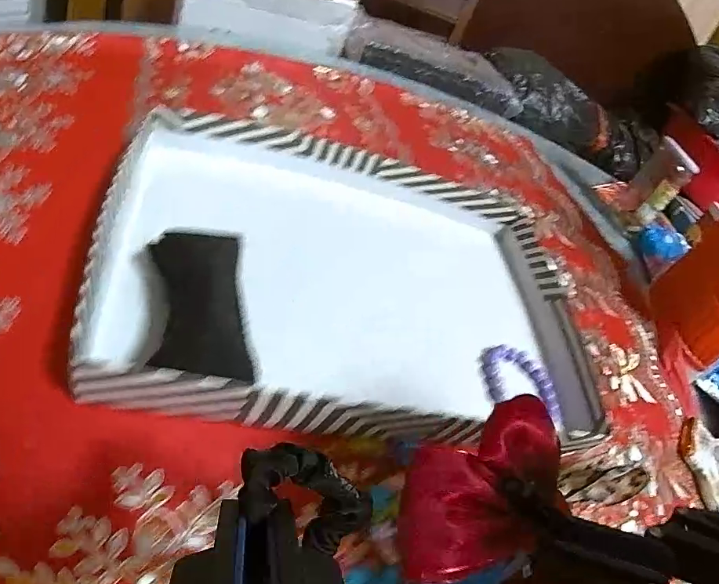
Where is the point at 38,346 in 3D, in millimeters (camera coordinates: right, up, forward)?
(-158, -22, 200)

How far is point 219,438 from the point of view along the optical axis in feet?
0.70

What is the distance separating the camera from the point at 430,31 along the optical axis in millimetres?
1041

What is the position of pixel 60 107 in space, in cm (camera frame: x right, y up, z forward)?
(-24.5, 17.7, 34.2)

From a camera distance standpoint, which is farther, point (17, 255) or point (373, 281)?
point (373, 281)

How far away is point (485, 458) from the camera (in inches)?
6.16

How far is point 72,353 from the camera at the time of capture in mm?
171

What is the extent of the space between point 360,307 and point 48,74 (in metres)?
0.39

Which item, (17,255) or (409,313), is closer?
(17,255)

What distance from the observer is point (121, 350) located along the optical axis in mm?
217

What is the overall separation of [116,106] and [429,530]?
0.41 metres

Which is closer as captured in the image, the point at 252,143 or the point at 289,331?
the point at 289,331

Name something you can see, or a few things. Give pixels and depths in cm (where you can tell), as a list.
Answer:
- black pouch [200,310]: 21.4 cm
- striped tray [180,397]: 19.4 cm
- black beaded bracelet [311,483]

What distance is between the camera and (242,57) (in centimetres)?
52.3

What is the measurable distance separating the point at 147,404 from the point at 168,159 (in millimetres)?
208

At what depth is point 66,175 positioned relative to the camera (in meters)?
0.29

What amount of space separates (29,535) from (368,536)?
156mm

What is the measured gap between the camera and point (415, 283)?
0.35 m
